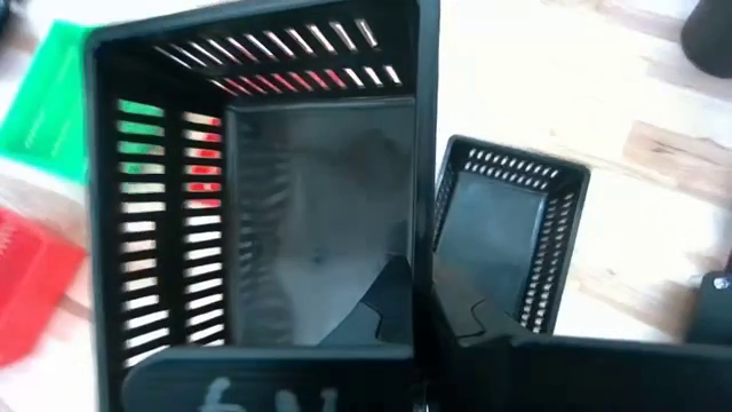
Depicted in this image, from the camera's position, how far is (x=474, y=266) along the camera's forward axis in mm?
342

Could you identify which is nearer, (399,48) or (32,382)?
(399,48)

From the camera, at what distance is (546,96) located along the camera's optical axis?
371 millimetres

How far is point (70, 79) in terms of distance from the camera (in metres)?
0.42

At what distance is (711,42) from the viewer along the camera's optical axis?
324 millimetres

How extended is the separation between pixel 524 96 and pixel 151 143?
1.132 feet

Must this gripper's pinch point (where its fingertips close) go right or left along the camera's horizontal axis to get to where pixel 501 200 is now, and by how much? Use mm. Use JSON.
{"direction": "right", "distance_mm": 116}

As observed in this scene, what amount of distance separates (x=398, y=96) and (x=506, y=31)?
0.30 metres

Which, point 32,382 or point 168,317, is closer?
point 168,317

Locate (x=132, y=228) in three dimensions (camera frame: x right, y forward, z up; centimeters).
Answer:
(-9.0, 14.0, -0.8)

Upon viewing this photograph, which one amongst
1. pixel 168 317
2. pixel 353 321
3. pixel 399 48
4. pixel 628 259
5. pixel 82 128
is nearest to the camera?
pixel 353 321

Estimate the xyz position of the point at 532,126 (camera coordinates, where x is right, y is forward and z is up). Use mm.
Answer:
(164, 368, 81)

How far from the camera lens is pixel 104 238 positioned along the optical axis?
5.18 inches

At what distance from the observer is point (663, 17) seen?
372 mm

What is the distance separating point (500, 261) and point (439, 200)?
80 millimetres

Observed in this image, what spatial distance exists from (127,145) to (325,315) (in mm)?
105

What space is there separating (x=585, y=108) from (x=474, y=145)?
0.14 meters

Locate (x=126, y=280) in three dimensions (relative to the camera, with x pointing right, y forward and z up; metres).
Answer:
(-0.091, 0.139, -0.027)

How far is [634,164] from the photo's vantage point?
1.148 feet

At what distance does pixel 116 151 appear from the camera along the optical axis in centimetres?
13.4

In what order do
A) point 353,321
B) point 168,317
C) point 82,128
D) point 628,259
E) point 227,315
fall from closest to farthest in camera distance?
point 353,321, point 168,317, point 227,315, point 628,259, point 82,128

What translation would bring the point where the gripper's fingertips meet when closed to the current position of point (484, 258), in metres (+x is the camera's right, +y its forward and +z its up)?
(0.097, 0.233, -0.028)

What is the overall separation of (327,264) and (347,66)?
0.274 feet

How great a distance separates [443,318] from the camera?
69 mm

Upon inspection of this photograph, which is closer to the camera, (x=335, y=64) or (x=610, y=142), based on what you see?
(x=335, y=64)

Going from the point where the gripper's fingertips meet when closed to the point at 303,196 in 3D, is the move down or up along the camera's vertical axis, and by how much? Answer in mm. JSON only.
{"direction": "up", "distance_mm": 24}

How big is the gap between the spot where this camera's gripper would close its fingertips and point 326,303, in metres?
0.07
